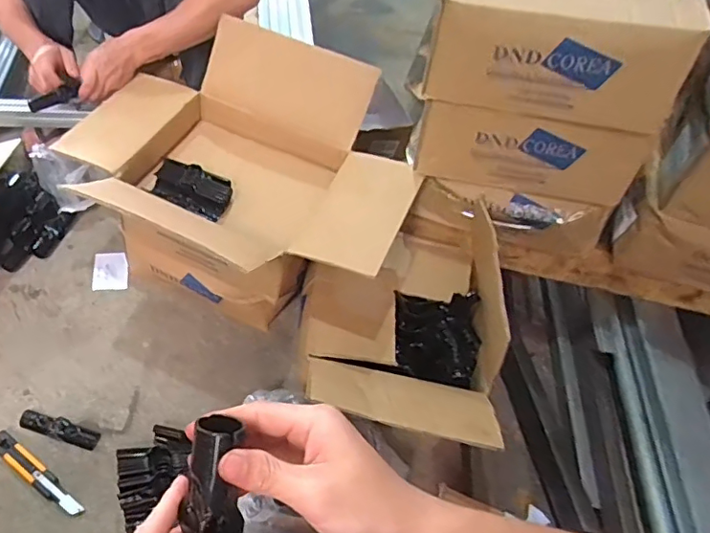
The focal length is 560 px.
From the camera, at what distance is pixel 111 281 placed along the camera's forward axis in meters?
1.027

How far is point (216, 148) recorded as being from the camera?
1011mm

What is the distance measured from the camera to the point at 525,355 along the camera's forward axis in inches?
40.89

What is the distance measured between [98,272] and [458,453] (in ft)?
2.414

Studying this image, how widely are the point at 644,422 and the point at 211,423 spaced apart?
860mm

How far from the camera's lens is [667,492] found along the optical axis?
2.984 feet

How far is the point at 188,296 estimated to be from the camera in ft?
3.419

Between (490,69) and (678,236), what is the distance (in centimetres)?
40.1

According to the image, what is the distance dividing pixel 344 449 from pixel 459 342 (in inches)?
24.85

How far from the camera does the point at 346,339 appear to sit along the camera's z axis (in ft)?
2.893

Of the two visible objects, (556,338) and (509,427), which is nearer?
(509,427)

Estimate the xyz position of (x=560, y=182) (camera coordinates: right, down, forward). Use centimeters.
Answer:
(29.8, -12.2, 92.3)

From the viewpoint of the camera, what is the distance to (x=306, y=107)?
0.992 m

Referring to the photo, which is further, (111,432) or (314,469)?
(111,432)

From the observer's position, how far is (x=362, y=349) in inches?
34.35

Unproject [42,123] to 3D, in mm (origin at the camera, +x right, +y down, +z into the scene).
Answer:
(-702, -321, 1186)

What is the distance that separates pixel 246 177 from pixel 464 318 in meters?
0.438

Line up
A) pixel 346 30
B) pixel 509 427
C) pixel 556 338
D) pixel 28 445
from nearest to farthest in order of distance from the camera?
pixel 28 445 < pixel 509 427 < pixel 556 338 < pixel 346 30

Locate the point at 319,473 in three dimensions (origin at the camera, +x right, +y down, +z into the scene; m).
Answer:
(-0.022, 0.122, 0.320)

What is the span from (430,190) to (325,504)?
0.754 meters

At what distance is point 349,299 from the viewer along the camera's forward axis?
0.936 meters

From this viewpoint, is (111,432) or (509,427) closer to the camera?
(111,432)

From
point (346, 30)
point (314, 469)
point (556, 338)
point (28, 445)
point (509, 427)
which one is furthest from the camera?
point (346, 30)
